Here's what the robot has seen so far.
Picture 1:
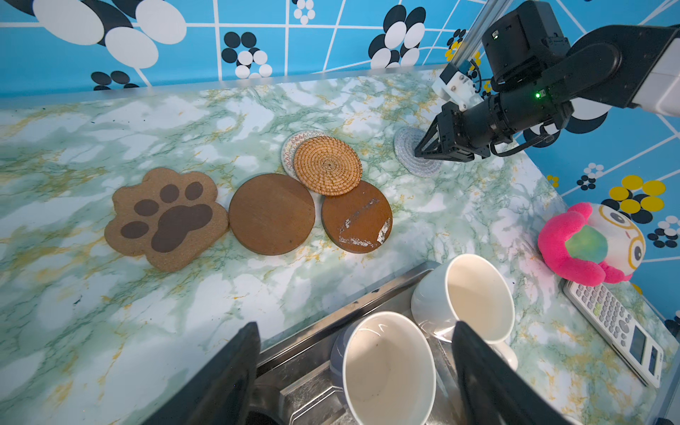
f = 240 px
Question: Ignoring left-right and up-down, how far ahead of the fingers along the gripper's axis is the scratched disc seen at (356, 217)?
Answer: Roughly 24.0 centimetres.

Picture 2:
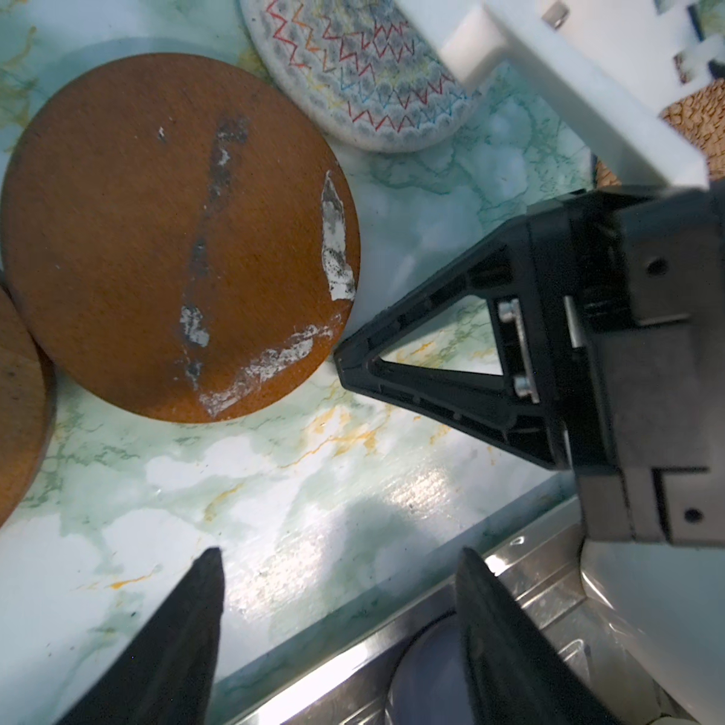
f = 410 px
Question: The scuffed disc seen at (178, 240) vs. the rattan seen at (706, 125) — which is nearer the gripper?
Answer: Go with the scuffed disc.

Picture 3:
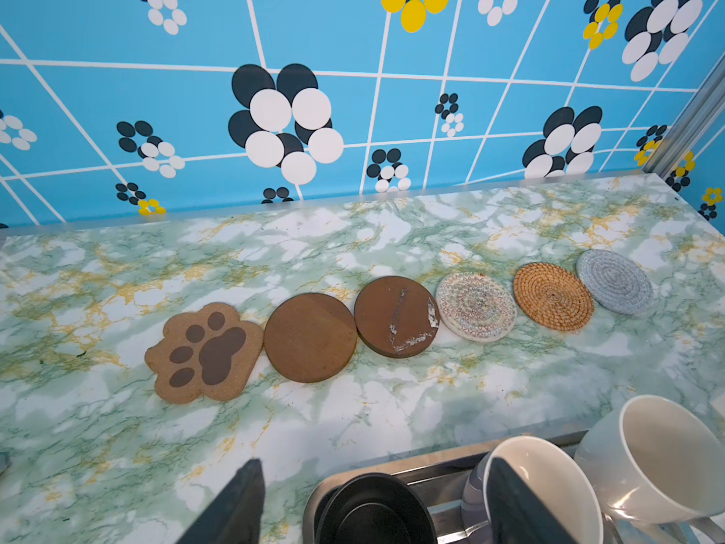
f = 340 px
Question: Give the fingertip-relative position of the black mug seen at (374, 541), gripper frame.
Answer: Roughly 0.2 centimetres to the right, 23.0 centimetres down and 10.5 centimetres forward.

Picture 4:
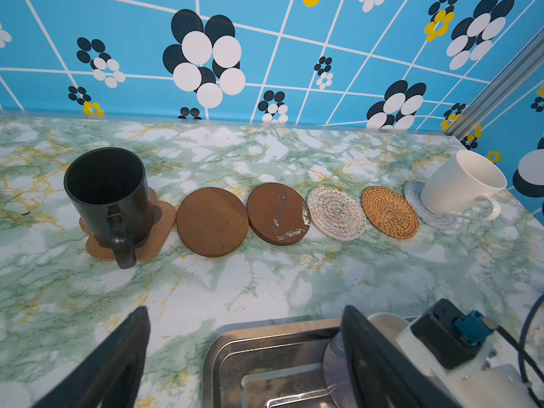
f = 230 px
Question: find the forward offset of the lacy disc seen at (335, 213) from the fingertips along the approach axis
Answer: Around 28.2 centimetres to go.

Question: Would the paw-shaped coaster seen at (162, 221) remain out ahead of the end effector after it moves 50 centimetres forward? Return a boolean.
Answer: false

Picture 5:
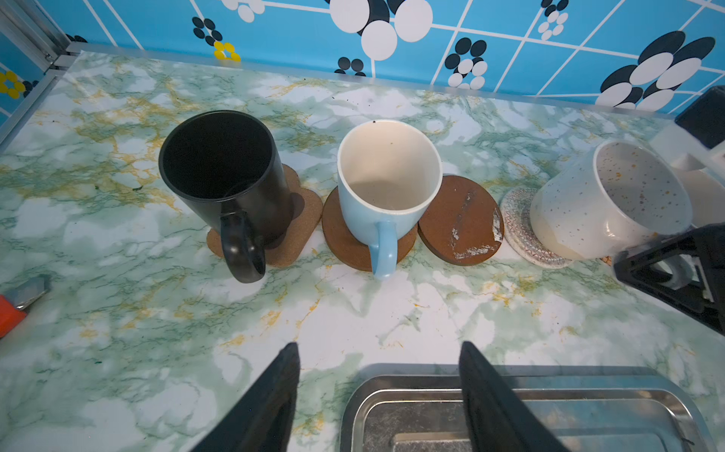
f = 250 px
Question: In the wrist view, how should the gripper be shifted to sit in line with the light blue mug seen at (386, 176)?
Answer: Move 1.2 centimetres to the right and 0.1 centimetres up.

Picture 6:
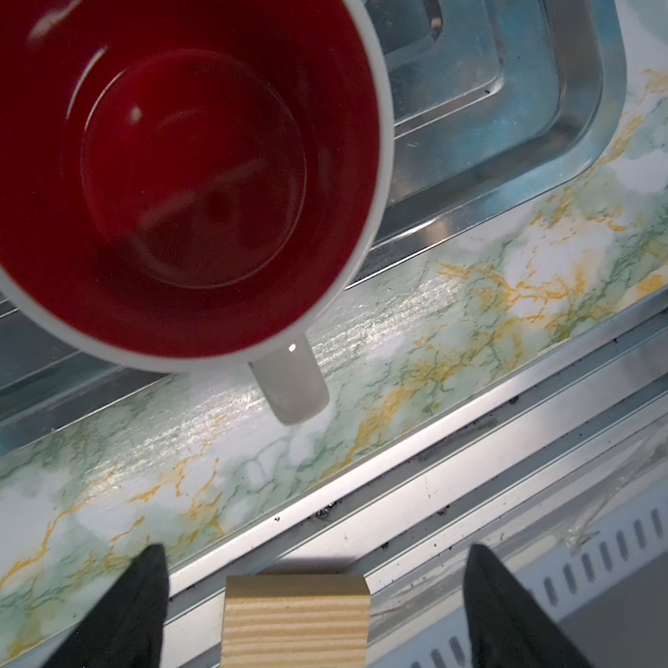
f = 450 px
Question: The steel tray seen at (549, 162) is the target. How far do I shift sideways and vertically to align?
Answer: Shift 9.5 centimetres to the right and 5.4 centimetres up.

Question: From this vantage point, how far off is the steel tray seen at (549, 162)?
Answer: About 18.1 centimetres.

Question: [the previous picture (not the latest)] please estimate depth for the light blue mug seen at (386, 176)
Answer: It's roughly 25.8 centimetres from the lens.

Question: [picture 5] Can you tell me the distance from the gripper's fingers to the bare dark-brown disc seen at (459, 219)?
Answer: I'd put it at 23.6 centimetres.

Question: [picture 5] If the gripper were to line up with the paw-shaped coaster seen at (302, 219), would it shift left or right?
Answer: left

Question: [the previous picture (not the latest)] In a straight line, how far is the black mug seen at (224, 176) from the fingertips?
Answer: 23.2 centimetres from the fingertips.

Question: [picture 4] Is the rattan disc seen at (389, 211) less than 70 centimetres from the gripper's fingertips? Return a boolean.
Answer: true

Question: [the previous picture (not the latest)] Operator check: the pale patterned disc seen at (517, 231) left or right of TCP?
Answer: From what I can see, right.

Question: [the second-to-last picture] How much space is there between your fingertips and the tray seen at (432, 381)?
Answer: The tray seen at (432, 381) is 17.7 centimetres away.

